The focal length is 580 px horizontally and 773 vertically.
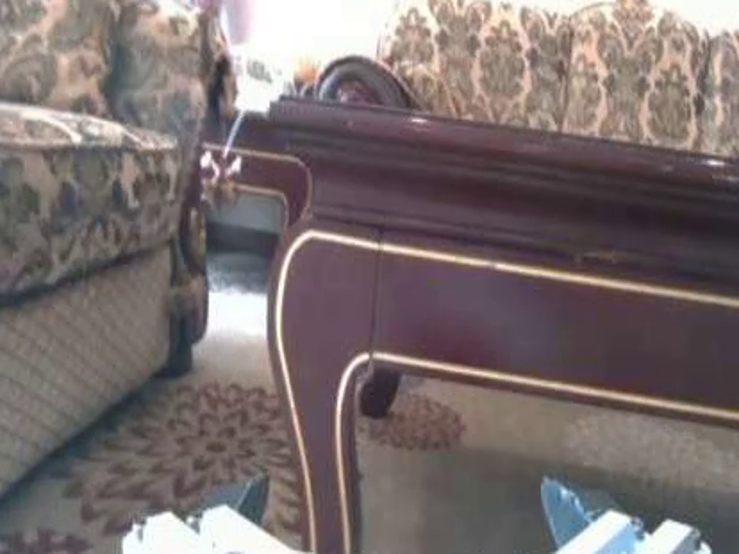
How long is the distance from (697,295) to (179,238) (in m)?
1.073

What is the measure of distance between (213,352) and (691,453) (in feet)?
4.049

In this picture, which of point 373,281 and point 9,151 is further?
point 9,151

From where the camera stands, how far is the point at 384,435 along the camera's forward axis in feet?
4.179

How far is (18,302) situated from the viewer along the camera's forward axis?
0.863 m

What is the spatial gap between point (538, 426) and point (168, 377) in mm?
902

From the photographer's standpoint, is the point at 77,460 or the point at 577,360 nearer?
the point at 577,360

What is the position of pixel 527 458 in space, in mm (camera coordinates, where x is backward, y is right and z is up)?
(-1238, 342, -295)

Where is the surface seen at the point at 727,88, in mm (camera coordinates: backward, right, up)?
(-2210, 1378, 542)

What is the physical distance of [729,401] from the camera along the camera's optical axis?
0.623 m

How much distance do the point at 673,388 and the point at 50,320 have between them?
906mm

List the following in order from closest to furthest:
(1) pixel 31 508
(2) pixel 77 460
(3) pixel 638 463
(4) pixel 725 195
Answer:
(4) pixel 725 195, (1) pixel 31 508, (2) pixel 77 460, (3) pixel 638 463

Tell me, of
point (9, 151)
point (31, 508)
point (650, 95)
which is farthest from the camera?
point (650, 95)

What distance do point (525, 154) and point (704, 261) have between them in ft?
0.683

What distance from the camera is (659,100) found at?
2243mm

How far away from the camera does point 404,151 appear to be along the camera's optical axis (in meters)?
0.608

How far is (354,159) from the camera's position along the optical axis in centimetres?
62.7

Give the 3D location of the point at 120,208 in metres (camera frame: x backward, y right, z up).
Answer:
(-1.011, -0.431, 0.088)

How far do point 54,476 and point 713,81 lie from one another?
7.872ft

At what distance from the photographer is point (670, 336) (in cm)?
61.8

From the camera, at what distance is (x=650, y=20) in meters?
2.283

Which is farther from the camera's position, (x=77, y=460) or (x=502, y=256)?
(x=77, y=460)

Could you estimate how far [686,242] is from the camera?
59.5 cm
